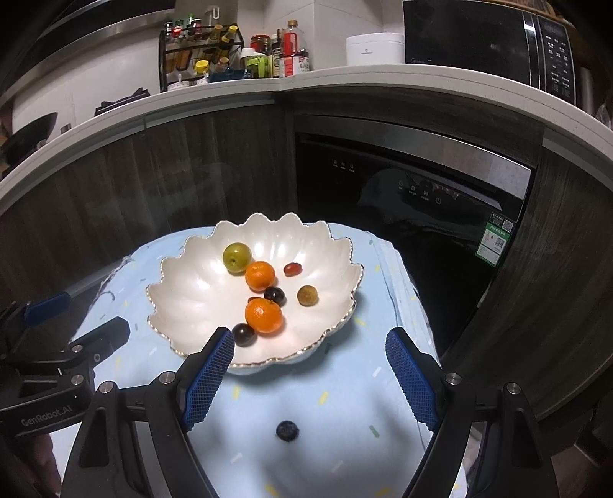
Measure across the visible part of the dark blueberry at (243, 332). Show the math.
Physical span ≈ 2.7 cm
Opposite edges: (241, 322), (247, 345)
Apparent span = sqrt((247 - 241)^2 + (345 - 322)^2) = 24 px
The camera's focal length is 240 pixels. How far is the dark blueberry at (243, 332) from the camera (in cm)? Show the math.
Distance = focal length * physical span / apparent span = 240 * 2.7 / 24 = 27.0 cm
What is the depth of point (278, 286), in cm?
35.2
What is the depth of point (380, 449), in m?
0.166
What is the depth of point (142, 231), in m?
0.519
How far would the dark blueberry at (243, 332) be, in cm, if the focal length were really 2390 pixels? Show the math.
Distance = focal length * physical span / apparent span = 2390 * 2.7 / 24 = 268.9 cm
